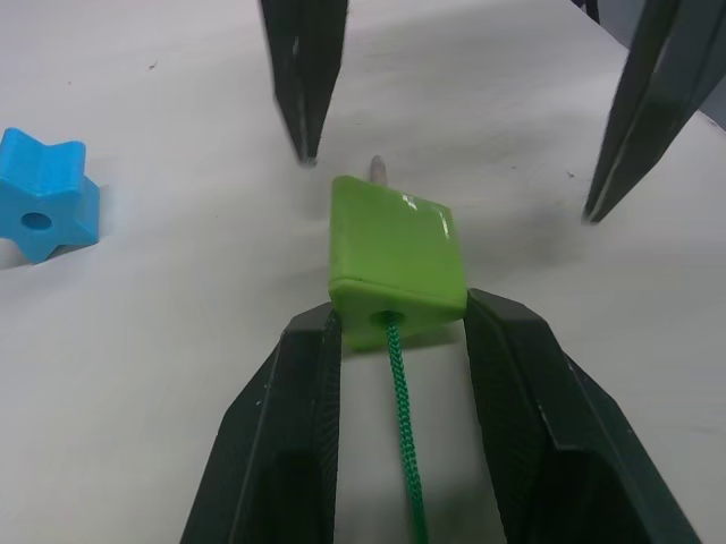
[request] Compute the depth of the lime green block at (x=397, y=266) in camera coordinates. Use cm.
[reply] 9.2 centimetres.
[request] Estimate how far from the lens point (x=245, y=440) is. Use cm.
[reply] 6.3 centimetres.
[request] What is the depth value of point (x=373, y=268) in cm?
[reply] 9.0 centimetres.
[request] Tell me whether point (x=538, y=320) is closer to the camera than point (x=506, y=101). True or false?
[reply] True.
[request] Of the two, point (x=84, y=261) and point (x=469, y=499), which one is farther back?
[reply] Point (x=84, y=261).
